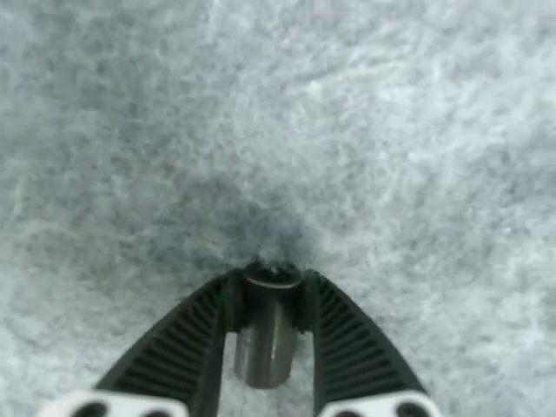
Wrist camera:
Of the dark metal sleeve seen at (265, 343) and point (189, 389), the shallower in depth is point (189, 389).
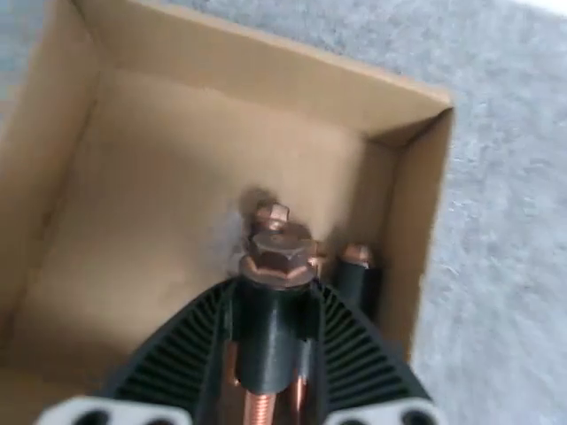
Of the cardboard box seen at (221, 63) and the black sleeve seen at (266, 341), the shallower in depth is the black sleeve.
